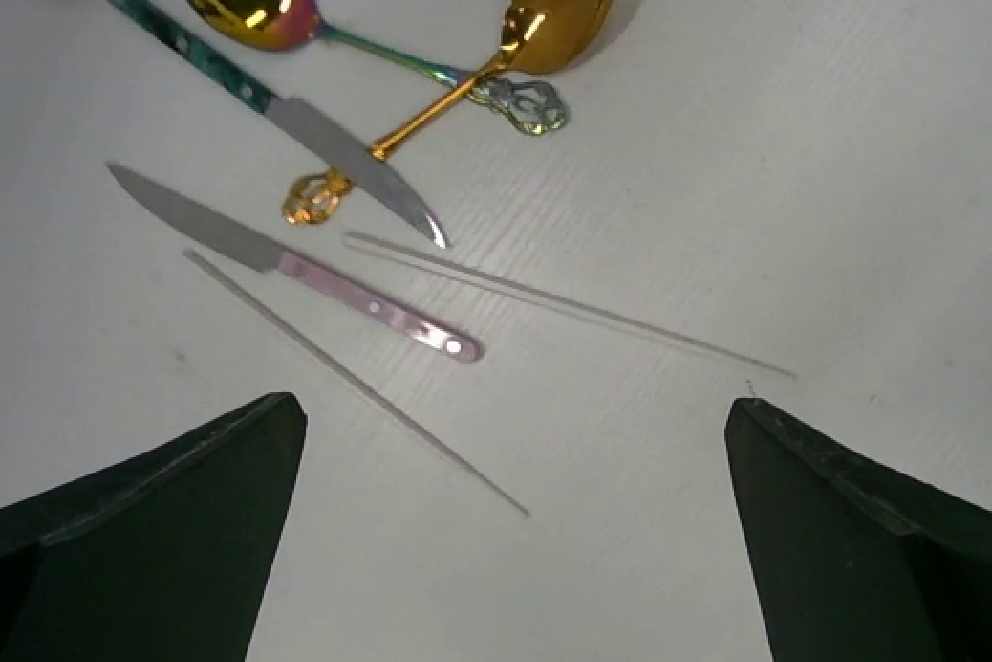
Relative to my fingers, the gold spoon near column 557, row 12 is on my right.
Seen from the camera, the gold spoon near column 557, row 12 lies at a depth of 33.3 centimeters.
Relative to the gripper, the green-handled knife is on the left.
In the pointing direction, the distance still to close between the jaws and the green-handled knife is 24.3 centimeters.
